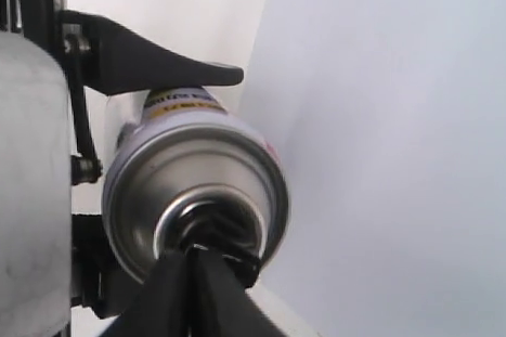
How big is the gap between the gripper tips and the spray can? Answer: 6 centimetres.
